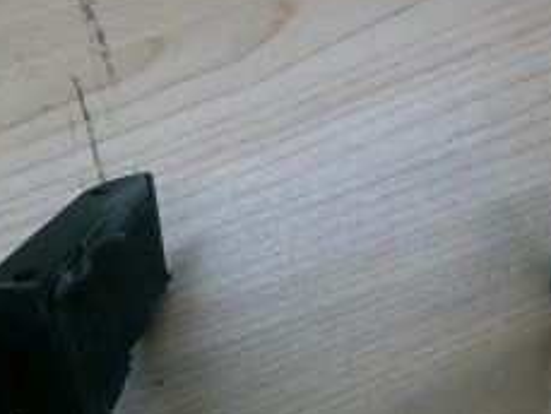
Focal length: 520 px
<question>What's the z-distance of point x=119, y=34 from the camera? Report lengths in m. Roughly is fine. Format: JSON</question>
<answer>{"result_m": 0.13}</answer>
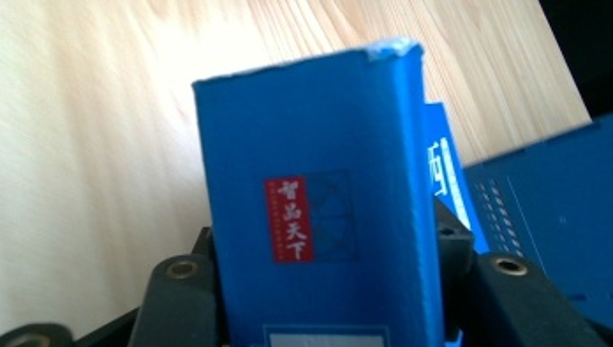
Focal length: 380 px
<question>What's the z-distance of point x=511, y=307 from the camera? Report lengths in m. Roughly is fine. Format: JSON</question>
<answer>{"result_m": 0.06}</answer>
